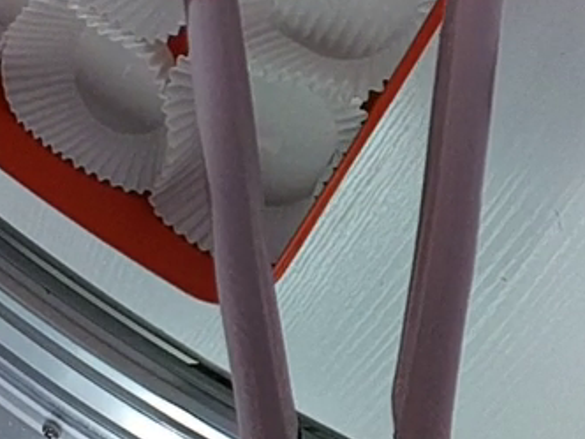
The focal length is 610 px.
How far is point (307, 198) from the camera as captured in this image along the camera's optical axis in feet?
0.665

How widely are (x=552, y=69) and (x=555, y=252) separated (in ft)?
0.226

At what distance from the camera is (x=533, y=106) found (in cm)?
18.8

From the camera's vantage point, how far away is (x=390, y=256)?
0.743 ft

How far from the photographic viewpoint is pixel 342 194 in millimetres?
220

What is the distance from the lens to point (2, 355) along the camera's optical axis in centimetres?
30.3

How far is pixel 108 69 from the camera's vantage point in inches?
7.54

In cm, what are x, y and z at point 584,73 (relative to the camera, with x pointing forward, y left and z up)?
(17.9, -9.6, 4.7)

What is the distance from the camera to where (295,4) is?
172 mm

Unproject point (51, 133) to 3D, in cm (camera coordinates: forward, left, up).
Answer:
(20.3, 8.6, 2.9)

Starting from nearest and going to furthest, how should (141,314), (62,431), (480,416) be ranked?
(480,416) < (141,314) < (62,431)

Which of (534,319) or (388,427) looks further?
(388,427)

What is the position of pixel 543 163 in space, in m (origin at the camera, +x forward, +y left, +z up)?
(0.196, -0.086, 0.018)

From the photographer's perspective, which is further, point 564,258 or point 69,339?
point 69,339

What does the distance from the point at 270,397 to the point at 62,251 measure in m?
0.223

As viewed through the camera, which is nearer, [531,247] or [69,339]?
[531,247]

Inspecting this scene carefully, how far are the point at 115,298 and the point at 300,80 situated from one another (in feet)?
0.491

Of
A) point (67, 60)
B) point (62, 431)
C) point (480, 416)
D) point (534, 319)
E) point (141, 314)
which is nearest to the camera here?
point (67, 60)

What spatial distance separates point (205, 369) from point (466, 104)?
9.22 inches

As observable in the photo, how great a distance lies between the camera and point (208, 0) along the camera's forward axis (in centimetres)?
7.1

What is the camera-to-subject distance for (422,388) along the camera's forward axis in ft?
0.258

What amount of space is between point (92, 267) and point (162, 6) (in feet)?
0.460
